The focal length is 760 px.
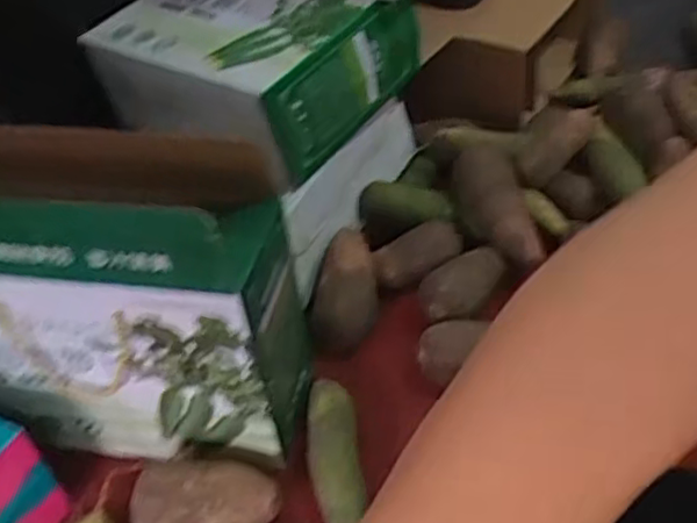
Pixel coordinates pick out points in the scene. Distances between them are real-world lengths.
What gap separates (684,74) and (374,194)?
0.561m

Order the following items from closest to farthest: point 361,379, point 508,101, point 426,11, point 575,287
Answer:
point 575,287 < point 361,379 < point 426,11 < point 508,101

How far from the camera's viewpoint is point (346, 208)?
39.67 inches

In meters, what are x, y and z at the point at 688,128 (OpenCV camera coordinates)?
(0.449, -0.175, 0.967)

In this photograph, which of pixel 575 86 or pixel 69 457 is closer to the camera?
pixel 69 457

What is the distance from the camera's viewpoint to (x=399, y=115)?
40.93 inches

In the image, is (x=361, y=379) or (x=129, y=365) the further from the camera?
(x=361, y=379)

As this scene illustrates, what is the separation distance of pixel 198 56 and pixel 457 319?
447 millimetres

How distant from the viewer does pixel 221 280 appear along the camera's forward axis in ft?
2.108

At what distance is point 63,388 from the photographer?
0.802 meters

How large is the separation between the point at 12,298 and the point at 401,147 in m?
0.554

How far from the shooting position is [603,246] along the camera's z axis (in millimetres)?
234

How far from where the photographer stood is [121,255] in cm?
64.8

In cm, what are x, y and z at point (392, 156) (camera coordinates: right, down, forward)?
(6.2, -14.9, 106.6)

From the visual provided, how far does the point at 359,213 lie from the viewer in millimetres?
1027

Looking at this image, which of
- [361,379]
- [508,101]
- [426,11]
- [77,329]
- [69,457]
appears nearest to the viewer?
[77,329]

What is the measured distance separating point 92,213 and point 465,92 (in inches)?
29.75

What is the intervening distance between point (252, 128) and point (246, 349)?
30.0cm

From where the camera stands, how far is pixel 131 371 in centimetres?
76.8

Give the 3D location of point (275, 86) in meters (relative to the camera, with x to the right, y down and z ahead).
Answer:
(-0.079, -0.191, 0.825)

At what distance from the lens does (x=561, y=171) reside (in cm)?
102.1

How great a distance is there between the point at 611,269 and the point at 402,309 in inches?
28.16

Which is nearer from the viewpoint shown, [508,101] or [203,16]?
[203,16]
